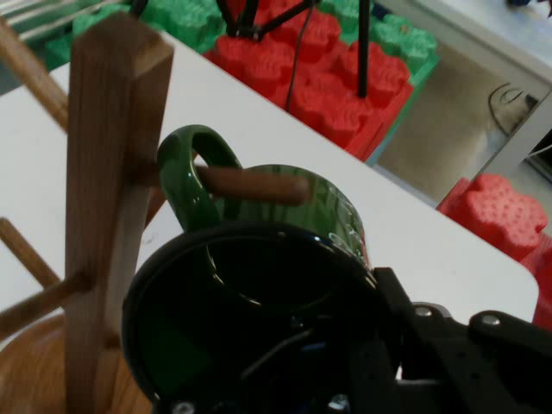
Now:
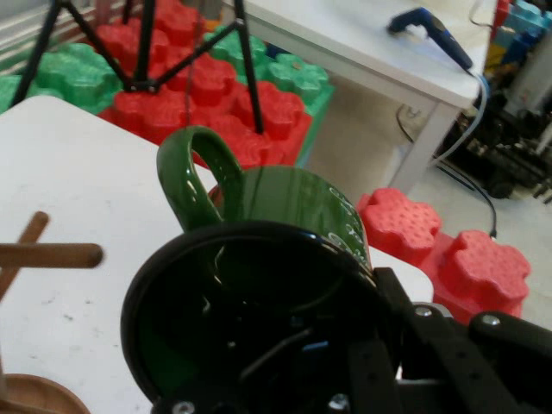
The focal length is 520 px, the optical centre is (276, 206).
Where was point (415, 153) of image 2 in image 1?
[514, 140]
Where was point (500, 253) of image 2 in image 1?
out of view
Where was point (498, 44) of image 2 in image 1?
out of view
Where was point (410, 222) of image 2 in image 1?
[514, 216]
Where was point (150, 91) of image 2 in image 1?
[253, 39]
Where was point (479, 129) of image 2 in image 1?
out of view
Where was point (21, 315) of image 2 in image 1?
hidden
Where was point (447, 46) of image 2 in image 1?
out of view
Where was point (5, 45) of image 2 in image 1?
out of view
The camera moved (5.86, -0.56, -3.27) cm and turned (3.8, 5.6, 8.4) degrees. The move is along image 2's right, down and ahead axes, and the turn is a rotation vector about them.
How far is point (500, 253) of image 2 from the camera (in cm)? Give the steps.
In image 1: out of view, so can't triangulate
Depth by eye ≈ 83.6 cm
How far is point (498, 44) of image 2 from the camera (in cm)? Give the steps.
In image 1: out of view, so can't triangulate
Depth by eye ≈ 209.1 cm
